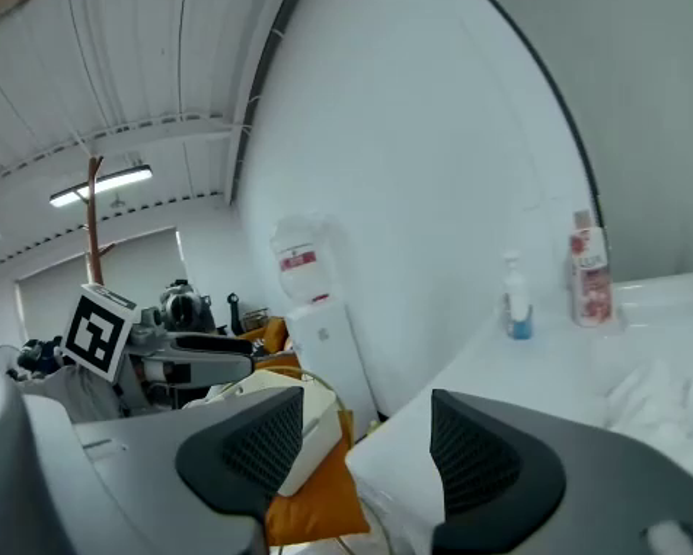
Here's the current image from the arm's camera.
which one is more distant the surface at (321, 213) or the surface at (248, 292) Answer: The surface at (248, 292).
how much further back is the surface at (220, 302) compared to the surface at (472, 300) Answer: ~284.3 cm.
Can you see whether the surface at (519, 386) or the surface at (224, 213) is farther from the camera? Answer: The surface at (224, 213).
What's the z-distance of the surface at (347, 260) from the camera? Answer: ~106.6 cm.
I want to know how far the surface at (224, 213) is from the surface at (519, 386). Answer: ~434.4 cm.
